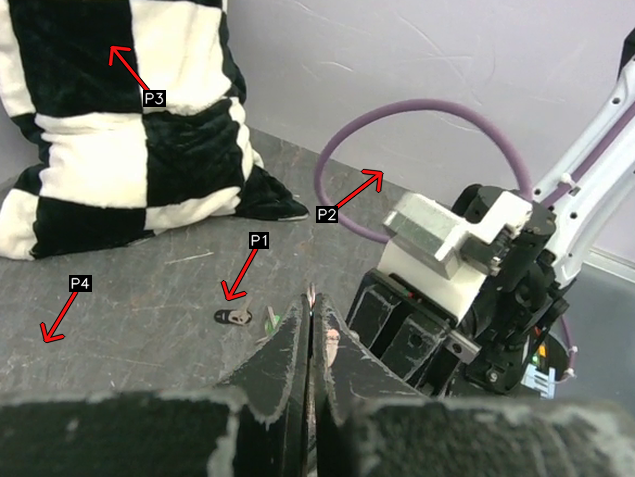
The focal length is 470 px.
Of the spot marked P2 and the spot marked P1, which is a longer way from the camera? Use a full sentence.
Looking at the spot marked P2 and the spot marked P1, the one further back is the spot marked P2.
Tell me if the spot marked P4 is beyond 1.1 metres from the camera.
No
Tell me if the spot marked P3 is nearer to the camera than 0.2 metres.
No
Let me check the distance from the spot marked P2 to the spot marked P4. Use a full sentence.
From the spot marked P2 to the spot marked P4 it is 0.645 metres.
